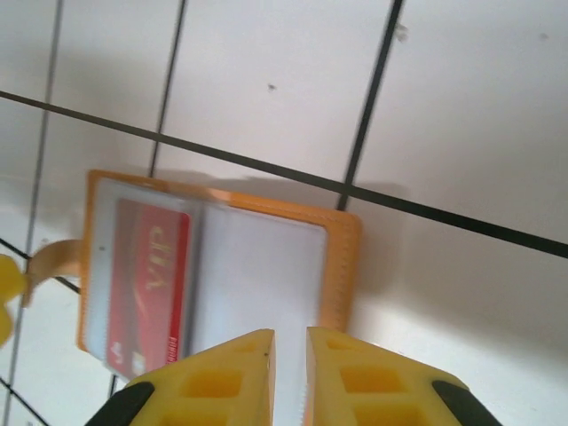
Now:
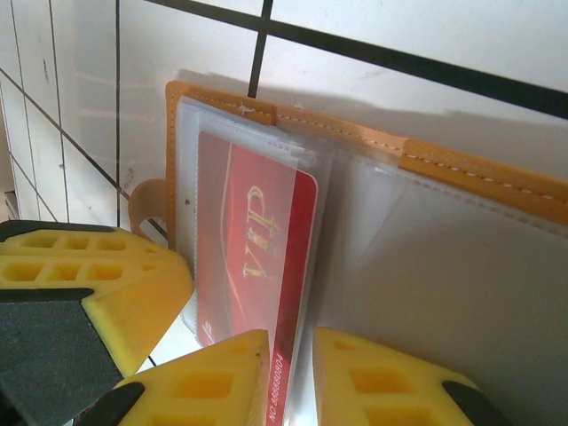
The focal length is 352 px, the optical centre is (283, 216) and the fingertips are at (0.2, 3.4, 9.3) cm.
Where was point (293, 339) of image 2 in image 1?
[180, 320]
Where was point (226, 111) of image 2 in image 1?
[135, 185]
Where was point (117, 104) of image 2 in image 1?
[34, 196]
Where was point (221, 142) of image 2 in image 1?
[132, 203]
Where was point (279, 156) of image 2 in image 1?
[170, 206]
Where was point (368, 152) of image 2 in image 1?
[214, 200]
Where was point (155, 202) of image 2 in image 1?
[69, 256]
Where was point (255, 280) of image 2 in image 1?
[156, 289]
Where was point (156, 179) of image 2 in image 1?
[69, 240]
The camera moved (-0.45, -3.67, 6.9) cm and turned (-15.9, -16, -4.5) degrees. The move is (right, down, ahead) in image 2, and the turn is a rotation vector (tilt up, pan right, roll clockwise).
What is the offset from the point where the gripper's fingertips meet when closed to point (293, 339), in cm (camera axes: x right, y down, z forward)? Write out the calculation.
In image 1: (180, 320)
Lens distortion: small
Corrected for the turn = (180, 320) rotated by (15.9, 16, 4.5) degrees = (280, 213)
Shift in y = 213 - 339 = -126 px
Pixels from centre = 213 - 216 = -3 px
Depth = (focal length * move down - pixels from centre * move ahead) / shift = (352 * (-3.67) - (-3) * 6.9) / (-126) = (-1291.84 - (-20.7)) / (-126) = -1271.14 / (-126) = 10.1 cm
Right of the camera = (x - centre x) * depth / focal length = (293 - 283) * 10.1 / 352 = 0.3 cm
Down from the camera = (y - centre y) * depth / focal length = (339 - 216) * 10.1 / 352 = 3.5 cm
Offset = (right, down, depth) - fingertips = (0.3, 3.5, 10.1) - (0.2, 3.4, 9.3) = (0.1, 0.1, 0.8) cm
Between the fingers? maybe
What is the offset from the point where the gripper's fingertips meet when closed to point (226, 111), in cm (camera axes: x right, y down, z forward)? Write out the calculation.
In image 1: (135, 185)
Lens distortion: small
Corrected for the turn = (135, 185) rotated by (15.9, 16, 4.5) degrees = (242, 79)
Shift in y = 79 - 111 = -32 px
Pixels from centre = 79 - 216 = -137 px
Depth = (focal length * move down - pixels from centre * move ahead) / shift = (352 * (-3.67) - (-137) * 6.9) / (-32) = (-1291.84 - (-945.3)) / (-32) = -346.54 / (-32) = 10.8 cm
Right of the camera = (x - centre x) * depth / focal length = (226 - 283) * 10.8 / 352 = -1.7 cm
Down from the camera = (y - centre y) * depth / focal length = (111 - 216) * 10.8 / 352 = -3.2 cm
Offset = (right, down, depth) - fingertips = (-1.7, -3.2, 10.8) - (0.2, 3.4, 9.3) = (-1.9, -6.6, 1.5) cm
Between the fingers? no
